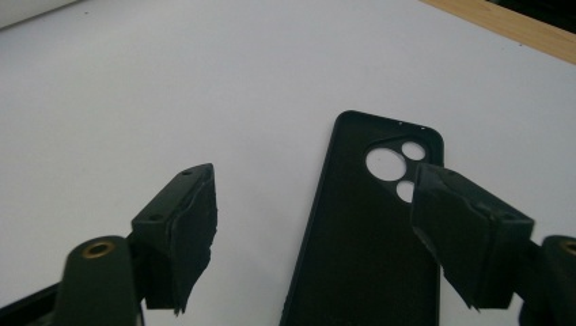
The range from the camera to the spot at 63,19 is 29.2 centimeters.
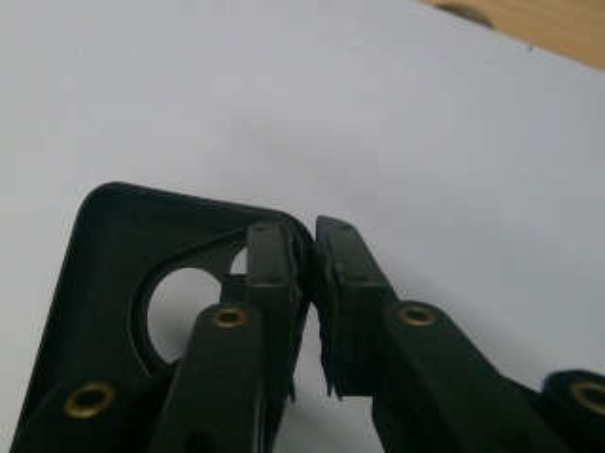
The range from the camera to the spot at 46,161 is 20.4 centimeters.
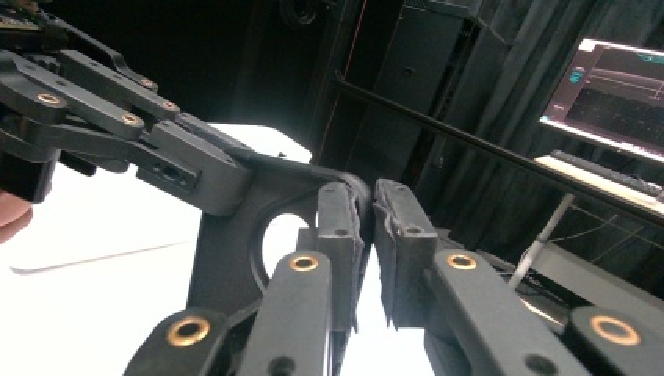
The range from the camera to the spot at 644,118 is 124.2 centimeters.
